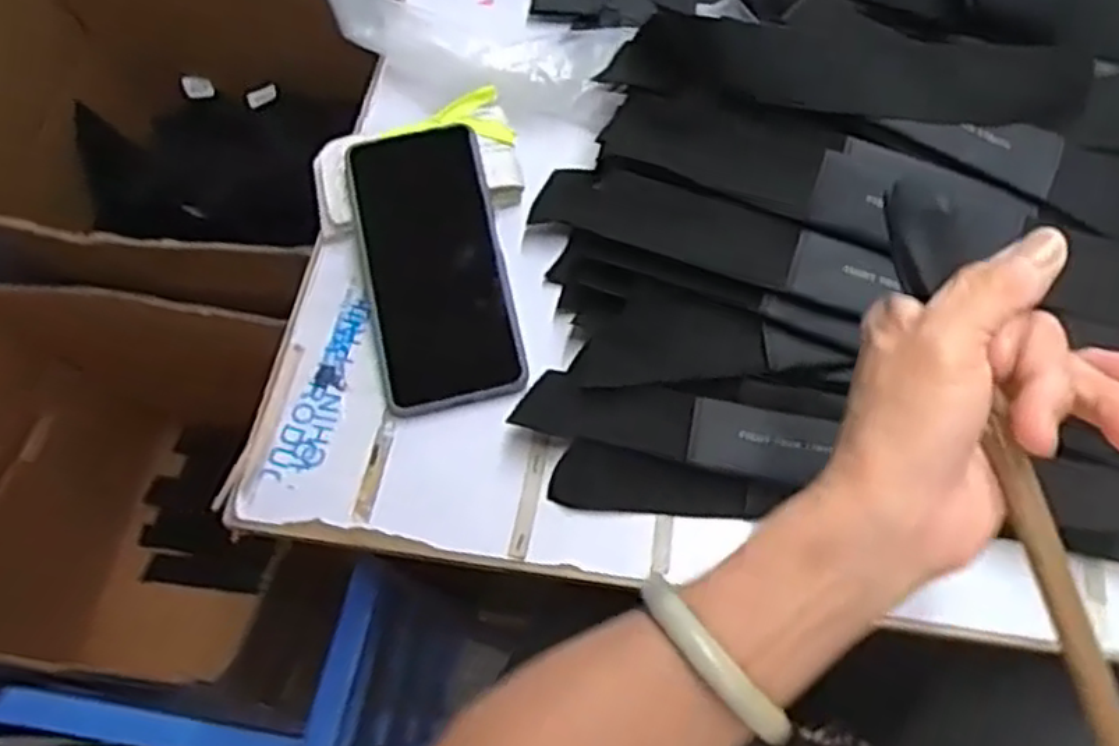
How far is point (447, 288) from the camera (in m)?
0.51
